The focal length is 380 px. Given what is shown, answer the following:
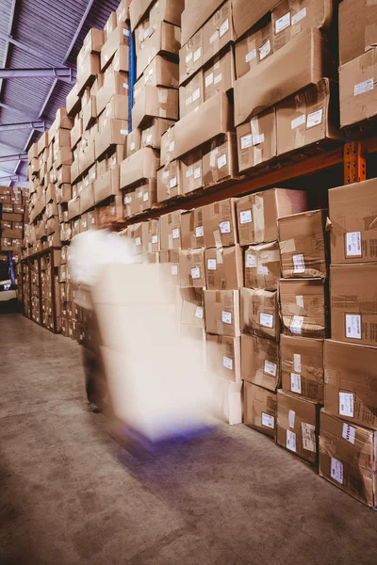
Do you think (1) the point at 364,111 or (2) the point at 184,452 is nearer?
(1) the point at 364,111

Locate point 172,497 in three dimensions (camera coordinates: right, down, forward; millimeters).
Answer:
(-80, 1048, 1827)

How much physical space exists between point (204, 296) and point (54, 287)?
18.0 ft

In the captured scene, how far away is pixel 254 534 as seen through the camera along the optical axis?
155cm

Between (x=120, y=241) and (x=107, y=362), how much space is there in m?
2.09

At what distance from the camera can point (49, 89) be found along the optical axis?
31.5 ft

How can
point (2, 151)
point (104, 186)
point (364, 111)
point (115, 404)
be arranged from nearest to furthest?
point (364, 111) < point (115, 404) < point (104, 186) < point (2, 151)

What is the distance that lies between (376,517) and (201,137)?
8.19 ft

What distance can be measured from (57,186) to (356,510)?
22.0 feet

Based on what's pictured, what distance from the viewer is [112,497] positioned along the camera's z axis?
1.84 meters

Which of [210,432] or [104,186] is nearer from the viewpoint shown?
[210,432]

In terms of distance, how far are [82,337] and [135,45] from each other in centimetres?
319

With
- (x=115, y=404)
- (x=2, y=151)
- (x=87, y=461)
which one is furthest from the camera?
(x=2, y=151)

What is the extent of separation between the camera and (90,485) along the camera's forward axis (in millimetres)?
1959

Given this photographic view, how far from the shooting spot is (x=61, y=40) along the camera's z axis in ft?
24.7

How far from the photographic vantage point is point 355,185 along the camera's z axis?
1.77 meters

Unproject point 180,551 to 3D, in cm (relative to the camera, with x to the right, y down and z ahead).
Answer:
(-3, 105, 147)

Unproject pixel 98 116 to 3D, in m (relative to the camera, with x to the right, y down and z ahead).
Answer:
(-1.15, -2.13, 4.81)

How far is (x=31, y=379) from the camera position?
13.3 feet

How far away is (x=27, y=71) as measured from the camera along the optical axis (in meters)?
8.16

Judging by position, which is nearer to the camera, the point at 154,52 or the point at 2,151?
the point at 154,52

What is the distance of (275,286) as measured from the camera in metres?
2.36

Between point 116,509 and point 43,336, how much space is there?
5.80m
